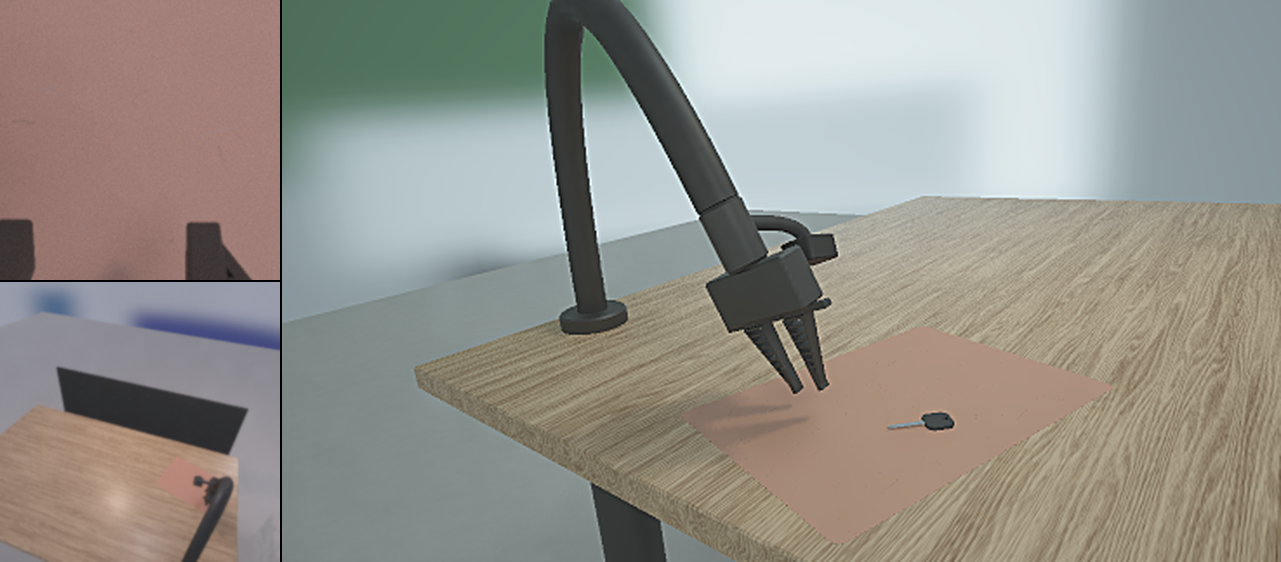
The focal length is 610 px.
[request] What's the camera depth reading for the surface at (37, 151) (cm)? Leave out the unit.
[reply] 12.3
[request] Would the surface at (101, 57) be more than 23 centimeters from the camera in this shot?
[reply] No
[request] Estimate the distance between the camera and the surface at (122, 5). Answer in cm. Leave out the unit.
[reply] 12.1
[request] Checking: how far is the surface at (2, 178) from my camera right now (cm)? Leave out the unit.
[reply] 12.2
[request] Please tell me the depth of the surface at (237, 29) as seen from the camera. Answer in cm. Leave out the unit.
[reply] 13.0
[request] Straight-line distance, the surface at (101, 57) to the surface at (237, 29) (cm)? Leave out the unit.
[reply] 3.1
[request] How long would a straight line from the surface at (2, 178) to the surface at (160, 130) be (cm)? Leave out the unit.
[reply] 3.4
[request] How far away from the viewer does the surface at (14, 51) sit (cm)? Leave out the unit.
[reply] 11.7
